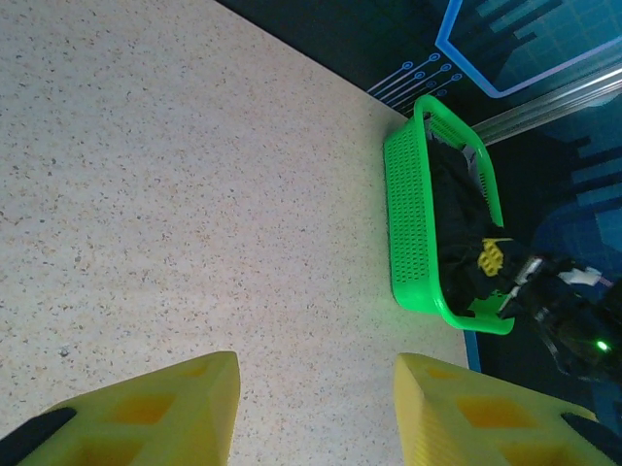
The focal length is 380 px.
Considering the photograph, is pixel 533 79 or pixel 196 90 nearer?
pixel 196 90

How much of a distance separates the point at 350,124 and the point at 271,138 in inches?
7.16

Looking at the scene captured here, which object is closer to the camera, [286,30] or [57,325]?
[57,325]

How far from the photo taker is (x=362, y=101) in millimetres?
655

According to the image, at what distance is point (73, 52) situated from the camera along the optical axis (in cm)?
34.0

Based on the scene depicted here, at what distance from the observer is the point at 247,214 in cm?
43.1

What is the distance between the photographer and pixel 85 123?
33.2 centimetres

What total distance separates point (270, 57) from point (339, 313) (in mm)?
360

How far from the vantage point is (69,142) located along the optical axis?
0.320 metres

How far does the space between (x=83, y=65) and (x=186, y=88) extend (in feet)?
0.332

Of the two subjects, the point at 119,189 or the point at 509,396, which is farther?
the point at 119,189

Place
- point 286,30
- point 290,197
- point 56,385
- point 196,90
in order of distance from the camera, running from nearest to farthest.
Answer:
point 56,385 < point 196,90 < point 290,197 < point 286,30

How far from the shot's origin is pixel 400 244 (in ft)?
1.891

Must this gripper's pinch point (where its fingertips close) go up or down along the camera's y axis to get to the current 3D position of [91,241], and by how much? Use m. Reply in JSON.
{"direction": "up", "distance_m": 0.027}

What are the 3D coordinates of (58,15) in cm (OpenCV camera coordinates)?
(-22.8, -19.7, 33.9)

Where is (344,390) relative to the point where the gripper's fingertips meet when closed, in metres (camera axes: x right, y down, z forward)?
(0.040, 0.162, 0.375)

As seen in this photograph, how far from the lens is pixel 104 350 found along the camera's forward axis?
0.301 meters

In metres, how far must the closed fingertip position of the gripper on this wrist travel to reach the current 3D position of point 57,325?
0.273

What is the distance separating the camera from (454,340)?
2.223 ft

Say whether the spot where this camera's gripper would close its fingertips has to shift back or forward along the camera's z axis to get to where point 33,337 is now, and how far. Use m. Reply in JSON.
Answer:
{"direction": "forward", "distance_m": 0.179}

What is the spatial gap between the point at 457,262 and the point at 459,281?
2.9 cm

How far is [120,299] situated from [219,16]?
1.204ft

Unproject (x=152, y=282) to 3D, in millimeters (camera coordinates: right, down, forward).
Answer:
(-143, 45, 339)

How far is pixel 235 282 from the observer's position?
39.8 centimetres

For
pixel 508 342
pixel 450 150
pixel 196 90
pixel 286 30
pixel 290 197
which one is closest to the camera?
pixel 196 90

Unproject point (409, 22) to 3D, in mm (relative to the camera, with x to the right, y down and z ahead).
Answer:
(141, -299, 534)

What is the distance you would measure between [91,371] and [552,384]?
708mm
